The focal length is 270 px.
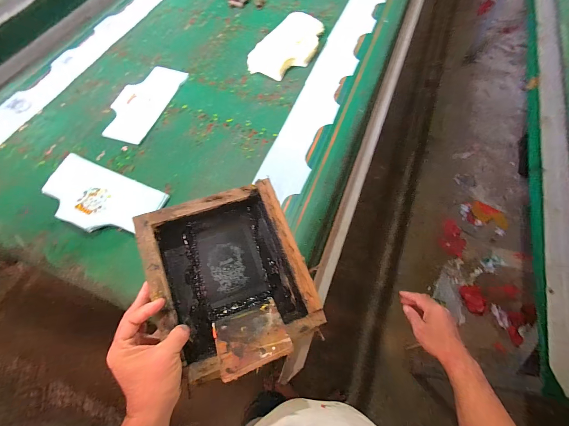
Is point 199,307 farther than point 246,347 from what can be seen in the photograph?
Yes

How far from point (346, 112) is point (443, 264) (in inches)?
45.42

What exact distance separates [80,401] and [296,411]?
1.567 meters

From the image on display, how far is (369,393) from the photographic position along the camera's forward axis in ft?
4.560

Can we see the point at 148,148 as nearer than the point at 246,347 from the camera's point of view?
No

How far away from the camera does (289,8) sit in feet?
3.848

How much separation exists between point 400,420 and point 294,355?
1.172m

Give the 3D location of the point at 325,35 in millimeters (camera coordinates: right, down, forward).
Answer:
(167, -717, 1089)

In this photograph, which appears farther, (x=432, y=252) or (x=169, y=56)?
(x=432, y=252)

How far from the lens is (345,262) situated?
175.7cm

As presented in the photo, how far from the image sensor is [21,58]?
1039 millimetres

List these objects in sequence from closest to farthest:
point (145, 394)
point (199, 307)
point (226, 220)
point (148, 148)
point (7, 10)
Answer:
1. point (145, 394)
2. point (199, 307)
3. point (226, 220)
4. point (148, 148)
5. point (7, 10)

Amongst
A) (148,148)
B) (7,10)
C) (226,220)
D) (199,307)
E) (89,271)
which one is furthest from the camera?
(7,10)

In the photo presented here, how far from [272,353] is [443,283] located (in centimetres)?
149.3

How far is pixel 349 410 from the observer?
0.454m

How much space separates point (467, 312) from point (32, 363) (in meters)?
2.442

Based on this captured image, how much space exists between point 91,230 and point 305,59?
0.870 meters

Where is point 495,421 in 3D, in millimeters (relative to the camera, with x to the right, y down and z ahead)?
(322, 319, 412)

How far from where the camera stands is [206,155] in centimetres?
81.1

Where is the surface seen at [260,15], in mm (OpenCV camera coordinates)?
(-103, -850, 1159)

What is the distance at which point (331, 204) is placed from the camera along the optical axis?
72.9 centimetres

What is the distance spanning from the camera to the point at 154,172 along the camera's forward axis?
2.538 feet

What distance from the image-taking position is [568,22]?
3.595 feet
